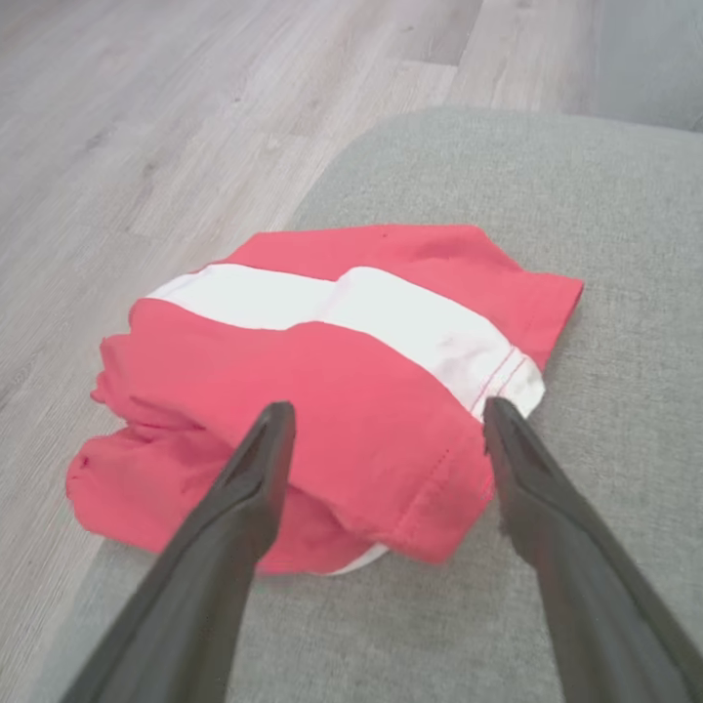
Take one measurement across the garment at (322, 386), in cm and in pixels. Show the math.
Physical size ≈ 15.3 cm
Edge pixels: (274, 573), (365, 227)
Apparent size = √((365 − 274)² + (573 − 227)²) = 358 px
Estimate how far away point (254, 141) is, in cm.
91.6
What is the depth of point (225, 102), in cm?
99.1
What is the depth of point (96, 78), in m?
1.081
